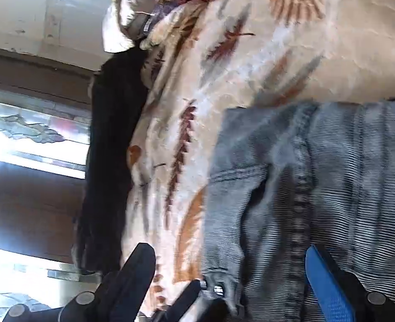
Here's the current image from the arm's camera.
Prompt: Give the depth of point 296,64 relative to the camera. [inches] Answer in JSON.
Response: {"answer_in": 9}

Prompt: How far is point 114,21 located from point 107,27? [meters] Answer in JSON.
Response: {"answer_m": 0.09}

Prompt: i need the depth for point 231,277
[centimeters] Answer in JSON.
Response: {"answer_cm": 18}

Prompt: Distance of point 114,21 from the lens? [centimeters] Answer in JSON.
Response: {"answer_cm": 72}

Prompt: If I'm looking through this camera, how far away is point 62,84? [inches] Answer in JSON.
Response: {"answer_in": 48}

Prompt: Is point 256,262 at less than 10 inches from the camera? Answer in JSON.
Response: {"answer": true}

